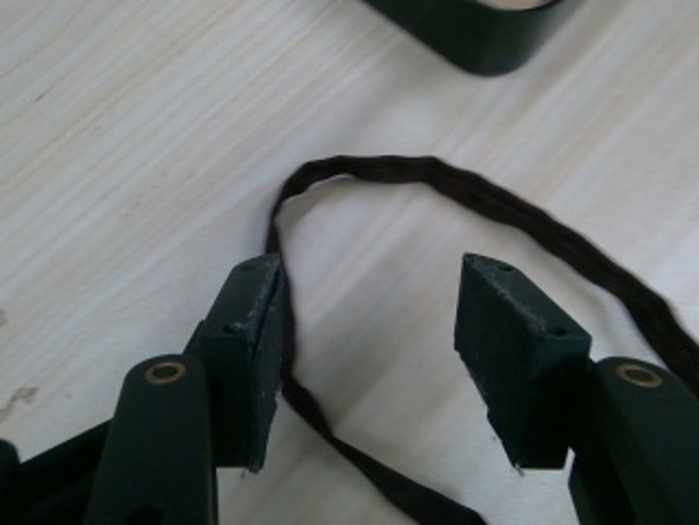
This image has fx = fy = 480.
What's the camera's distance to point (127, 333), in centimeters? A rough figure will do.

roughly 14 centimeters

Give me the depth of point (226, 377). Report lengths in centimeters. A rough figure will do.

roughly 7 centimeters

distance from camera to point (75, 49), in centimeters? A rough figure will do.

roughly 17 centimeters

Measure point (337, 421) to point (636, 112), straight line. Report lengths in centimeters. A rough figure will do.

roughly 14 centimeters

